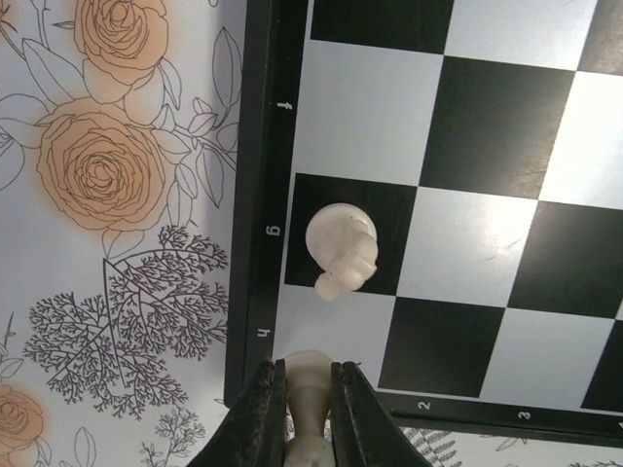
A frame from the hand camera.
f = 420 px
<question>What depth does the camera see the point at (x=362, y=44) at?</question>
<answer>Roughly 3.9 inches.</answer>
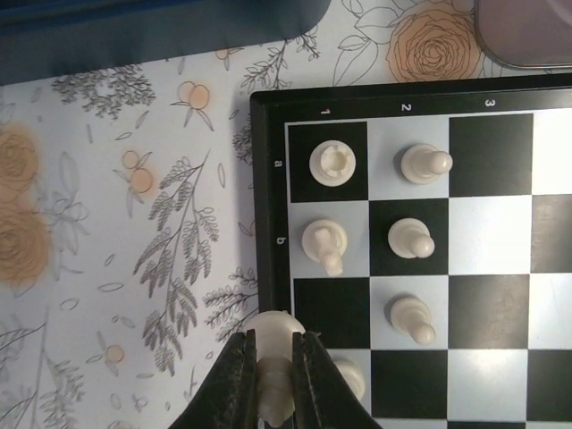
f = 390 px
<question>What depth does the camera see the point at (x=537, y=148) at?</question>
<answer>Roughly 6.1 inches.</answer>
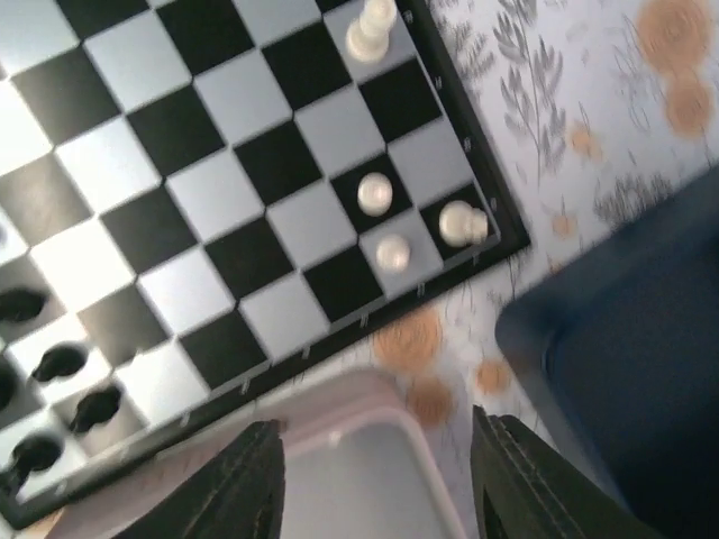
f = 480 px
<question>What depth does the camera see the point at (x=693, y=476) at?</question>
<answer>Roughly 11.5 inches.</answer>
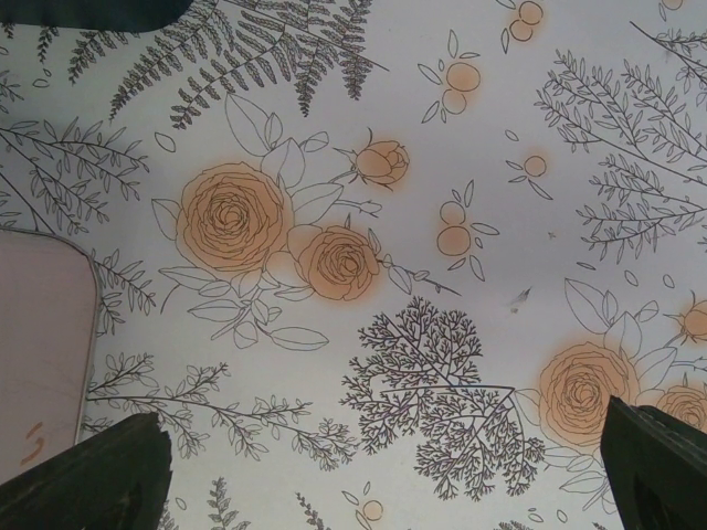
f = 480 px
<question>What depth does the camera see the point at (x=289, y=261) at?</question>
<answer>Roughly 6.8 inches.</answer>
